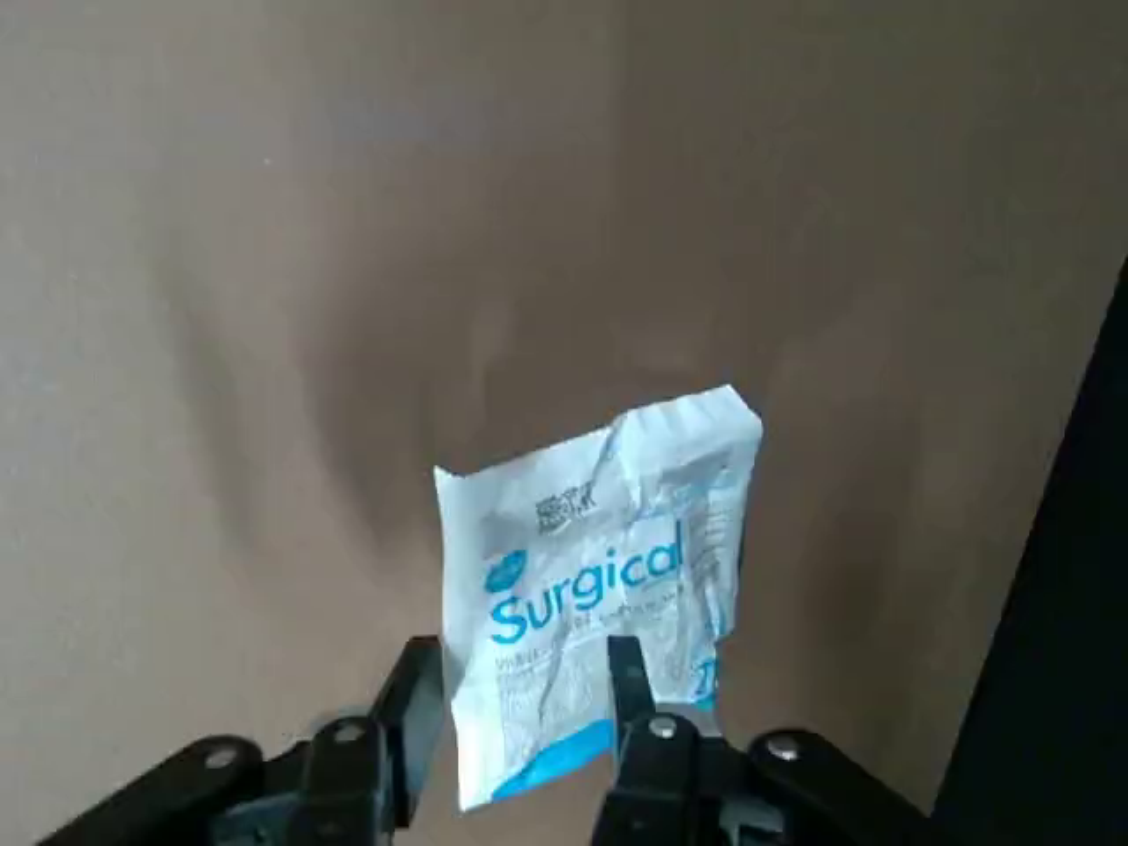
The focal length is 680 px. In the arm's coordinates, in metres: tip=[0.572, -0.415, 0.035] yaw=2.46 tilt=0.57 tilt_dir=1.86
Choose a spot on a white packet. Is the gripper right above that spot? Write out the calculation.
White packet: pixel (589, 593)
Where the gripper would land: (527, 663)
Gap right in the image ≈ 0.017 m
Gap up in the image ≈ 0.012 m
Image right, in the arm's axes = (cos(yaw), sin(yaw)) = (cos(2.46), sin(2.46)) = (-0.777, 0.630)
Image up, in the arm's axes = (-sin(yaw), cos(yaw)) = (-0.630, -0.777)
Move = gap right · image right + gap up · image up = 0.017 · (-0.777, 0.630) + 0.012 · (-0.630, -0.777) = (-0.021, 0.001) m
Target = tip + move = (0.572, -0.415) + (-0.021, 0.001) = (0.551, -0.414) m
Length of the move = √((-0.021)² + 0.001²) = 0.021 m
Lined up (within 0.02 m)? 0.021 ≥ 0.02, so no
